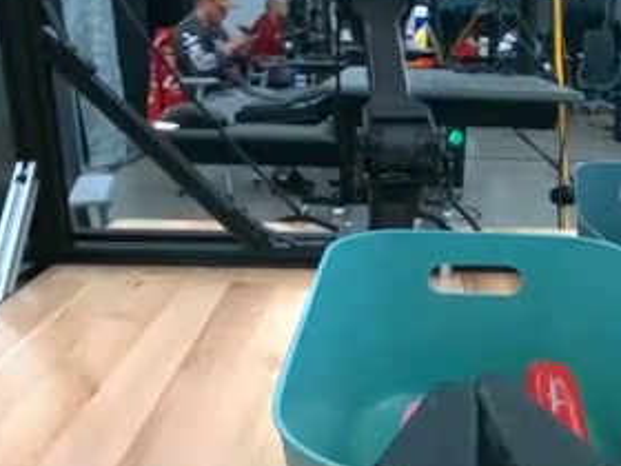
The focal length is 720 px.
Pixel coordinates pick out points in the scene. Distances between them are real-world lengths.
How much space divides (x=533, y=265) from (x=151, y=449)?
26.3 centimetres

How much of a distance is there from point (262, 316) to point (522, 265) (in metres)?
0.263

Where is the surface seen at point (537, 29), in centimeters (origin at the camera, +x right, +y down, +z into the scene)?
(48.0, -42.6, 148.9)

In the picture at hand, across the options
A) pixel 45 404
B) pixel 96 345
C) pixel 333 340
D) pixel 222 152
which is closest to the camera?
pixel 333 340

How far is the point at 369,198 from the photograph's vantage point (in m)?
0.760

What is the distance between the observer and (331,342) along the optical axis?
1.385 ft

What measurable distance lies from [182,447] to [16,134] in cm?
43.2

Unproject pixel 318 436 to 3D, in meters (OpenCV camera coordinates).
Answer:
(0.005, 0.109, 0.380)

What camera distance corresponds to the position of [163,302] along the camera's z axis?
673 millimetres

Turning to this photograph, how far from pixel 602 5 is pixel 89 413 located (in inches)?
202.55

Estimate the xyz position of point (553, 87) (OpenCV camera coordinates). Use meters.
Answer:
(0.437, -0.261, 1.262)

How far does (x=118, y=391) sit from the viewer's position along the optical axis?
1.679 ft

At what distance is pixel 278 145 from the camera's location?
1261 millimetres

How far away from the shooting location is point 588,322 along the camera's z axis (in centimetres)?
43.2

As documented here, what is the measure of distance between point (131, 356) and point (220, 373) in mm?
78

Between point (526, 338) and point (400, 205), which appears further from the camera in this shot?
point (400, 205)

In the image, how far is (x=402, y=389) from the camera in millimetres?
476

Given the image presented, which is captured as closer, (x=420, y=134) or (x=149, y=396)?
(x=149, y=396)

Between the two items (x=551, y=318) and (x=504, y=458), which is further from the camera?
(x=551, y=318)

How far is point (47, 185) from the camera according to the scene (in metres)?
0.766

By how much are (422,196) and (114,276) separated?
32.5 cm

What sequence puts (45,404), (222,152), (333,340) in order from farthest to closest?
(222,152), (45,404), (333,340)

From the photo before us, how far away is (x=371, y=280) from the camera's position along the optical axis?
458mm
